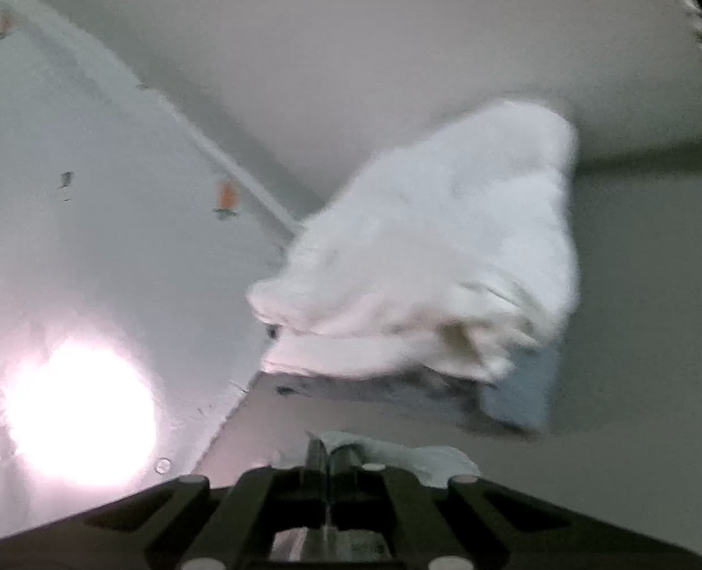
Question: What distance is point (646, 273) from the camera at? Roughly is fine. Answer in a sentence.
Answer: From the lens, point (646, 273) is about 0.28m away.

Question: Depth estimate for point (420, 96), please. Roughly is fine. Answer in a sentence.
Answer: Point (420, 96) appears at a camera distance of 0.46m.

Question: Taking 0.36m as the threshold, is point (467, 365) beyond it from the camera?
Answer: no

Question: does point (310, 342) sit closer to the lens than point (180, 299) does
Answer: yes

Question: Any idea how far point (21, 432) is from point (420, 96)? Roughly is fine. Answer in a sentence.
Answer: The actual distance between point (21, 432) and point (420, 96) is close to 0.67m.

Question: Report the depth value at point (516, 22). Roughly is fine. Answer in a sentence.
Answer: In this image, the depth of point (516, 22) is roughly 0.34m.

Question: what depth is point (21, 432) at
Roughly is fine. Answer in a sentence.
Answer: The range from the camera to point (21, 432) is 0.42m.

